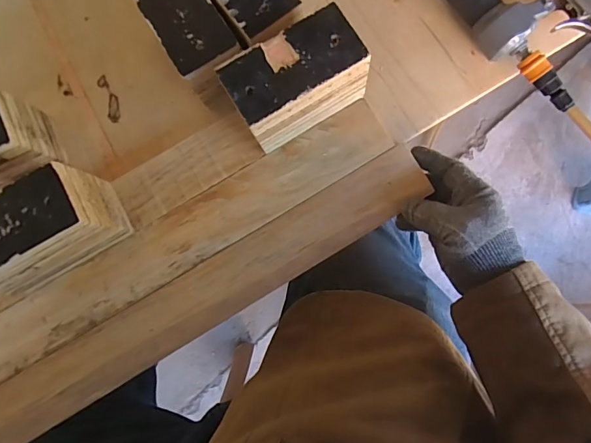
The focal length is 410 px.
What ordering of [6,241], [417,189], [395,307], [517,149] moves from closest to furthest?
[6,241], [417,189], [395,307], [517,149]

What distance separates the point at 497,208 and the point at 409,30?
21.9 centimetres

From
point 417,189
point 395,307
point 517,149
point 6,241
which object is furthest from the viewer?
point 517,149

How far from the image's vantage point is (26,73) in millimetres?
457

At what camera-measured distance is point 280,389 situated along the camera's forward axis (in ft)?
1.388

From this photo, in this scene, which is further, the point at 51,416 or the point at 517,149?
the point at 517,149

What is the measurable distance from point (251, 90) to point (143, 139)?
173 millimetres

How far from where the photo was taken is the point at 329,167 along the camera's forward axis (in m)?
0.414

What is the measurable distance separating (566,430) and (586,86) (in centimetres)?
97.9

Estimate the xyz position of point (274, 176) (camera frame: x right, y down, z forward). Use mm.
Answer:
(-20, -47, 414)

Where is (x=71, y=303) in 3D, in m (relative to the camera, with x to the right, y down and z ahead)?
(-0.214, 0.077, 0.419)

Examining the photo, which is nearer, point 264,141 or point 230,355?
point 264,141

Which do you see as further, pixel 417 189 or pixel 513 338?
pixel 417 189

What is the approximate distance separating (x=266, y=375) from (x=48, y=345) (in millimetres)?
210

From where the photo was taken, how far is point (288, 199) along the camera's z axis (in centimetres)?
41.5

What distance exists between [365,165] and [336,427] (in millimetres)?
239

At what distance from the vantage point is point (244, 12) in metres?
0.357

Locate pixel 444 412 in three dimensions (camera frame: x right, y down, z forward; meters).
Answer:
(0.135, 0.170, 0.384)

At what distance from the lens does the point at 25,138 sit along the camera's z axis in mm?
385

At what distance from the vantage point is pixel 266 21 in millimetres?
357

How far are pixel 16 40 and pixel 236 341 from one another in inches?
29.62

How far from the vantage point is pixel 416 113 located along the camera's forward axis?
42.5cm

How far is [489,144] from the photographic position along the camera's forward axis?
989mm
